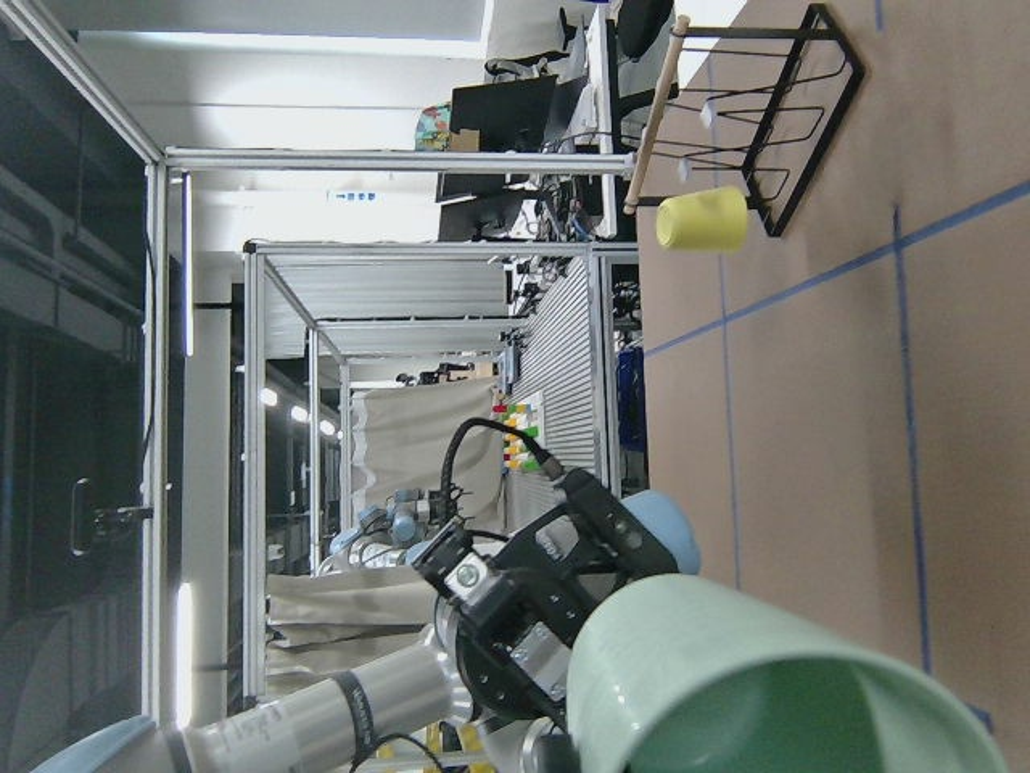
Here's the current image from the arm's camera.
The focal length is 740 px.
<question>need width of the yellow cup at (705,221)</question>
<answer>6.5 cm</answer>
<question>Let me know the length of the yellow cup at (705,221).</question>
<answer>9.8 cm</answer>
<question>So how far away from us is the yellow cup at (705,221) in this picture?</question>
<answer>83.1 cm</answer>
